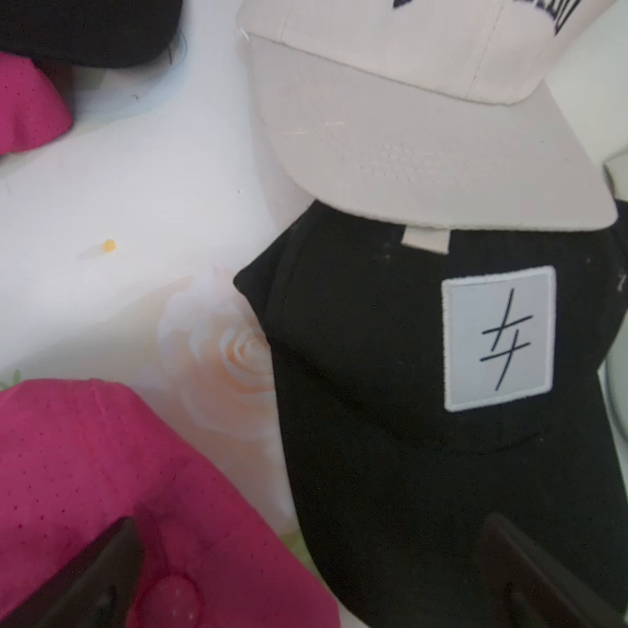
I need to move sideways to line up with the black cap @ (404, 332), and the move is 3.5 centimetres right.
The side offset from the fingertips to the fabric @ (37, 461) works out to 7.1 centimetres left.
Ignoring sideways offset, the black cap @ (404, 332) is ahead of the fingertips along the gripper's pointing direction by 5.8 centimetres.
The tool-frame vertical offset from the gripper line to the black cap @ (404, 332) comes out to 2.6 centimetres up.
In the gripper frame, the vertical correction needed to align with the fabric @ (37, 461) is 1.8 centimetres up.
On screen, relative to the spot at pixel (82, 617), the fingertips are higher.
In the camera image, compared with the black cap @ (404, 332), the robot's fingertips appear lower.
